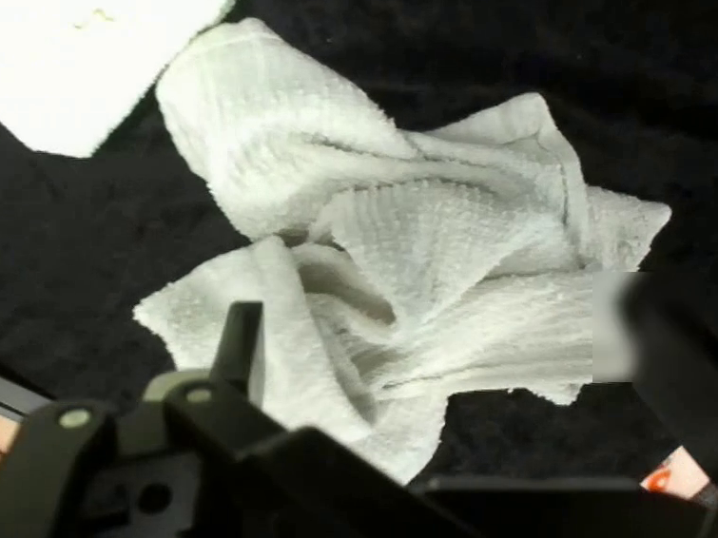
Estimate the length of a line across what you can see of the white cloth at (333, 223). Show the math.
Physical size ≈ 18.0 cm
Endpoints: (179, 150), (593, 347)
Apparent size = √((593 - 179)² + (347 - 150)²) = 458 px
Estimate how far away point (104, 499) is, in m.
0.107
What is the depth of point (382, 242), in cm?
24.0
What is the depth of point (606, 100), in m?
0.269
